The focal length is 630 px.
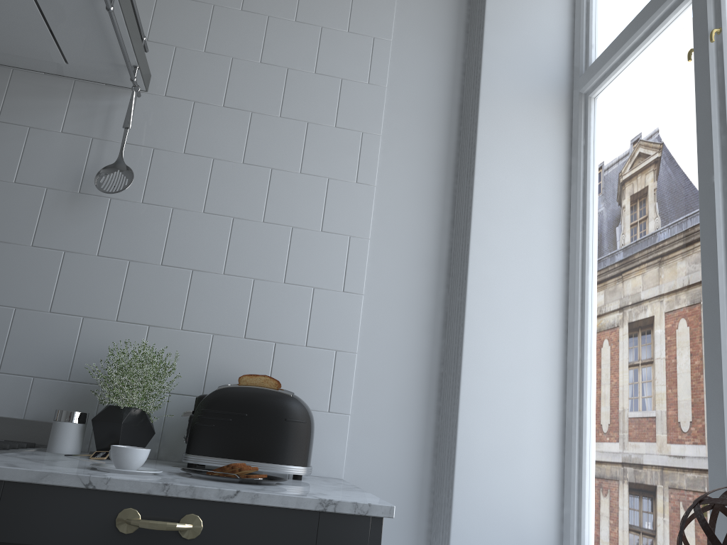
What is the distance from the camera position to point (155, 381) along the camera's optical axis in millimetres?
1510

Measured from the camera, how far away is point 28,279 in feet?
5.37

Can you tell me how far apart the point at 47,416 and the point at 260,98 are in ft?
3.43

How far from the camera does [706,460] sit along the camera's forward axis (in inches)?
47.6

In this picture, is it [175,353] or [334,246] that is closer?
[175,353]

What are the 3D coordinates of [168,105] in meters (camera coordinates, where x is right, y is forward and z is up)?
(-0.56, 1.82, 0.48)

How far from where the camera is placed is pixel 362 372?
173cm

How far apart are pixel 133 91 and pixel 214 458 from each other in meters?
1.00

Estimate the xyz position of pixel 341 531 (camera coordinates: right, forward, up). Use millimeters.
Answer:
(-36, 1037, -427)

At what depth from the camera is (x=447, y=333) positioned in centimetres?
178

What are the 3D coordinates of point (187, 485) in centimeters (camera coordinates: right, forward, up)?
(-28, 101, -34)

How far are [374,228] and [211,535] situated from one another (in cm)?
104

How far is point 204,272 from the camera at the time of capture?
1.72 m

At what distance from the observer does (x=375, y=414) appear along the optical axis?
5.61ft

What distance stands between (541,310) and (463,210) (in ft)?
1.19

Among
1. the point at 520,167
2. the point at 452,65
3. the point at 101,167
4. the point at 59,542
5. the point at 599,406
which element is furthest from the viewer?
the point at 452,65

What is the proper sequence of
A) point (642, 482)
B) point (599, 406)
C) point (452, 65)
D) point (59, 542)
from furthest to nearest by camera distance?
1. point (452, 65)
2. point (599, 406)
3. point (642, 482)
4. point (59, 542)

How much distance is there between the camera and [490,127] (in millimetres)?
1887

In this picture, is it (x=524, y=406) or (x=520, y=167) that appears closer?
(x=524, y=406)

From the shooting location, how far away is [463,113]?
197cm

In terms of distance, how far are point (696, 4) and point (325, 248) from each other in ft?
3.52

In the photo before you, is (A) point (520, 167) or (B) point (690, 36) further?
(A) point (520, 167)

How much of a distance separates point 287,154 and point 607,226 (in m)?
0.92
